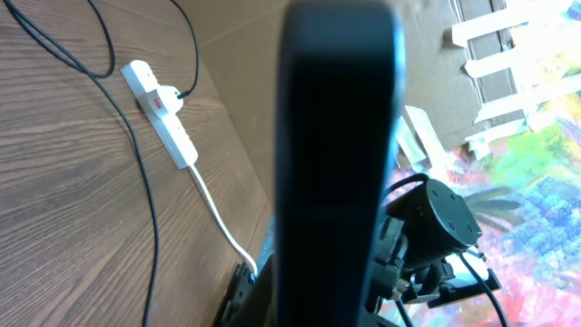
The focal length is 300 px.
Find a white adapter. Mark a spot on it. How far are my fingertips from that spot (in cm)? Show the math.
Where the fingertips would meet: at (288, 268), depth ~ 9.5 cm
White adapter: at (156, 95), depth ~ 49.8 cm
Ahead = object depth - fingertip depth = 49.8 - 9.5 = 40.3 cm
Right of the fingertips ~ -22.8 cm
Down from the fingertips ~ -14.9 cm
Total distance = sqrt(ahead**2 + right**2 + down**2) = sqrt(40.3**2 + (-22.8)**2 + (-14.9)**2) = 48.6 cm
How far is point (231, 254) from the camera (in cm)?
62.5
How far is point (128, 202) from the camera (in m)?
0.409
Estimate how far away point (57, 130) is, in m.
0.345
